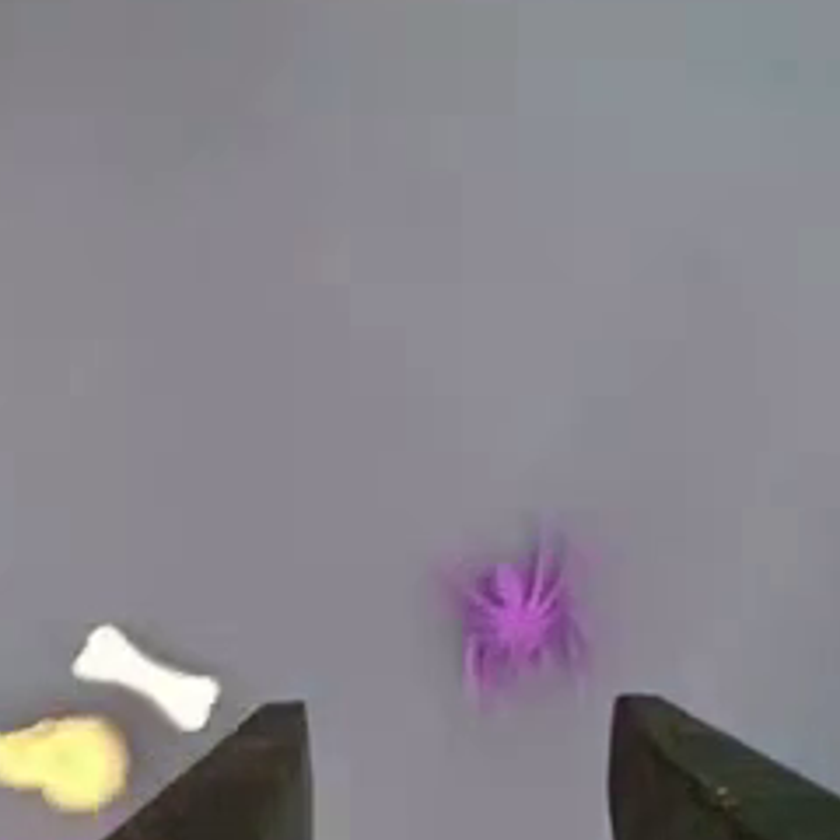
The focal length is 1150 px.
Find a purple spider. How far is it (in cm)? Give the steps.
Pixel: (516, 607)
Opposite edges: (492, 565), (530, 671)
Span in pixels = √((530 − 492)² + (671 − 565)²) = 113 px
True span ≈ 2.0 cm
Depth = focal length × true span / span in pixels = 1150 × 2.0 / 113 = 20.4 cm
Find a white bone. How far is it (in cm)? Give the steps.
Pixel: (113, 663)
Opposite edges: (85, 647), (210, 709)
Span in pixels = √((210 − 85)² + (709 − 647)²) = 140 px
True span ≈ 2.4 cm
Depth = focal length × true span / span in pixels = 1150 × 2.4 / 140 = 19.7 cm
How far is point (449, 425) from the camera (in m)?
0.20
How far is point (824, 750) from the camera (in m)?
0.21
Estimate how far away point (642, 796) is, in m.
0.09
